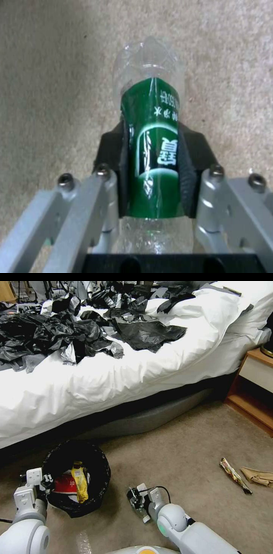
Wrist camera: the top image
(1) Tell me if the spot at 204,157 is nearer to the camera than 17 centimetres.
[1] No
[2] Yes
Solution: [2] Yes
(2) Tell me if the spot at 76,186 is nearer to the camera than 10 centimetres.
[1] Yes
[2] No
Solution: [1] Yes
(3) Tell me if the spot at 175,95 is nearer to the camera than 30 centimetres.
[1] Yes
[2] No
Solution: [1] Yes
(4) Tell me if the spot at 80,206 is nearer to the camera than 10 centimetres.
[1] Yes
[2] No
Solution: [1] Yes
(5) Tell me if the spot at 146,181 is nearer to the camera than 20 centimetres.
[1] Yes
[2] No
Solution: [1] Yes
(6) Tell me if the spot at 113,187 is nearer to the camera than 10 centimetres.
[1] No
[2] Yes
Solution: [2] Yes
